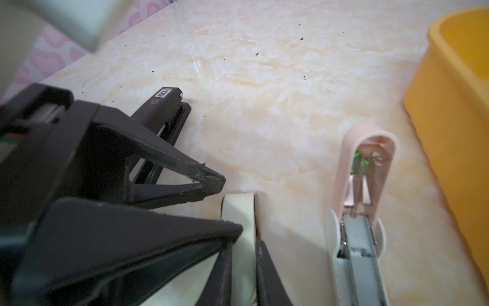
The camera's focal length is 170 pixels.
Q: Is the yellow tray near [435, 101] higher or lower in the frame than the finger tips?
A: higher
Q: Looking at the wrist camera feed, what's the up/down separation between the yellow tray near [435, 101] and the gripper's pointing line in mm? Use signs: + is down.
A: -62
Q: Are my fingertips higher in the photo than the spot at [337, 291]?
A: yes
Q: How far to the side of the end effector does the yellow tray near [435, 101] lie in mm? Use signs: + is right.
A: 148
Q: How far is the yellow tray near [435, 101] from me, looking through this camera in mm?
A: 130
